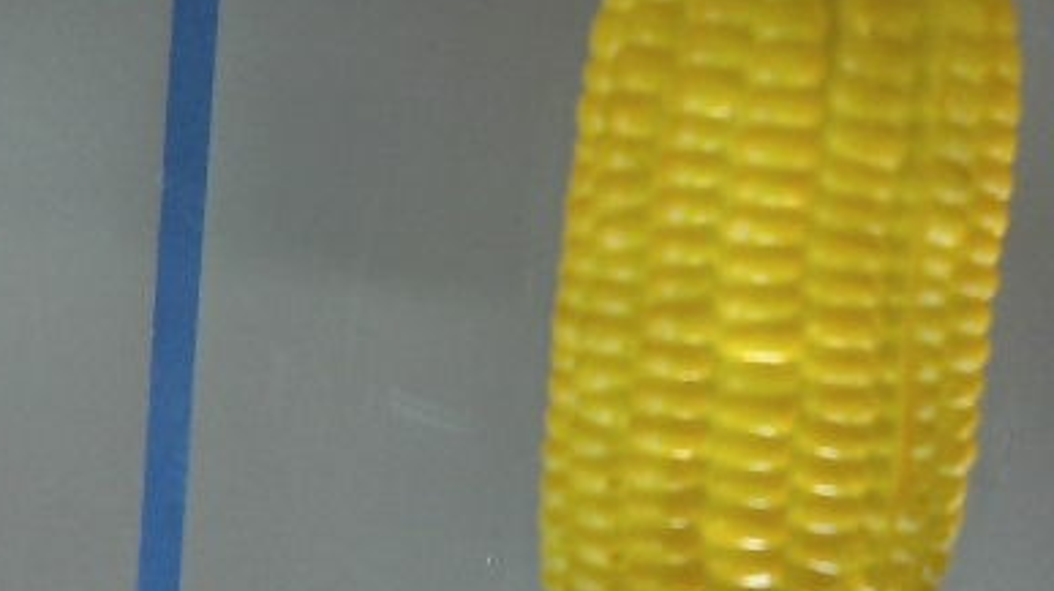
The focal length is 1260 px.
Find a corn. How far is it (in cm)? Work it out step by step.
Pixel: (785, 224)
Endpoints: (552, 373), (976, 426)
Size in pixels = sqrt((976 - 552)^2 + (426 - 373)^2) = 427 px
True size ≈ 4.6 cm
Depth = focal length * true size / size in pixels = 1260 * 4.6 / 427 = 13.6 cm
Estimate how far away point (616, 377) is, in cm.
13.3
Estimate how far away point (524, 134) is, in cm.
25.4
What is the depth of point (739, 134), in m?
0.128
